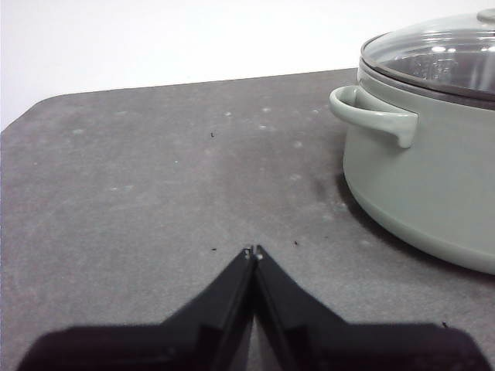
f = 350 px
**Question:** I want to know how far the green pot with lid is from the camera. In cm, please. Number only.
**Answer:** 23.7

